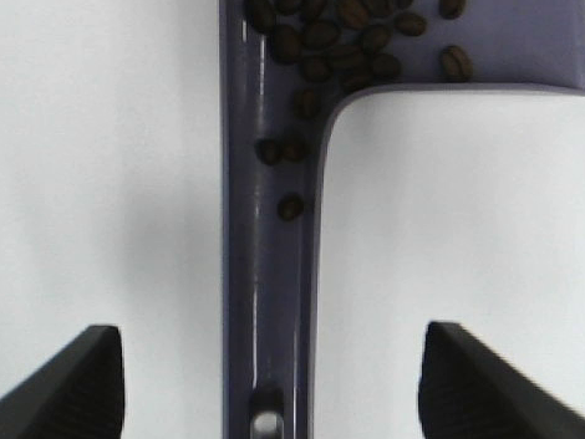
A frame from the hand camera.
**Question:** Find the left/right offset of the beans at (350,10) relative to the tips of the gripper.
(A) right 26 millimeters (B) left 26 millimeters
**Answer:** A

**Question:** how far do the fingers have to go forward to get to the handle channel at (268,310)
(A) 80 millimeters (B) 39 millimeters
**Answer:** A

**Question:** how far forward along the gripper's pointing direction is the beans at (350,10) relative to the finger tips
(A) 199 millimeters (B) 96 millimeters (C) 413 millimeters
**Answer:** B

